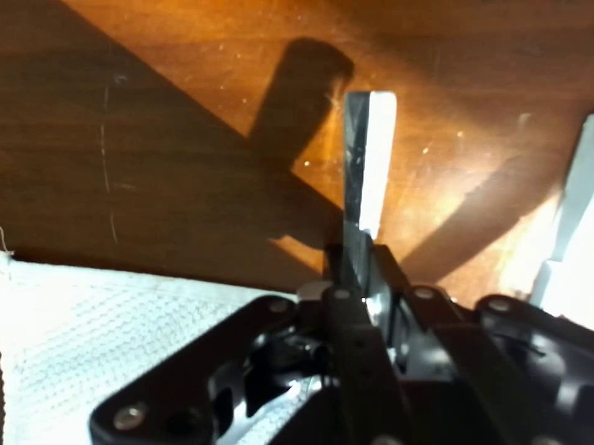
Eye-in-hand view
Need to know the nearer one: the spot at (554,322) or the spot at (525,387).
The spot at (525,387).
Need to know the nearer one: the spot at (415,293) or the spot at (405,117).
The spot at (415,293).
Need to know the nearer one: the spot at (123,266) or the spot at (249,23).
The spot at (249,23).
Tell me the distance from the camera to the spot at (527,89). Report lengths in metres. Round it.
0.15 m.
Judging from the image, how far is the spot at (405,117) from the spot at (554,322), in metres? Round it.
0.07 m.
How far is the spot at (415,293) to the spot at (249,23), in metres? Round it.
0.10 m.
